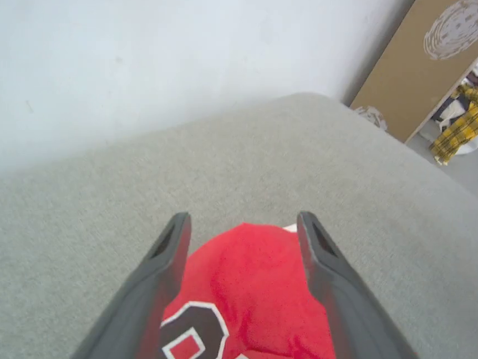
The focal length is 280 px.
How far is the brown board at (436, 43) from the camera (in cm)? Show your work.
Real size ≈ 23.8 cm
Edge pixels: (404, 17), (468, 69)
Size in the image = √((468 − 404)² + (69 − 17)²) = 82 px
Distance = focal length × real size ÷ size in the image = 280 × 23.8 ÷ 82 = 81.3 cm
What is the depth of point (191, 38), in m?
0.445
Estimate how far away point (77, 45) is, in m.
0.338
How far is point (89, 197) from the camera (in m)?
0.268
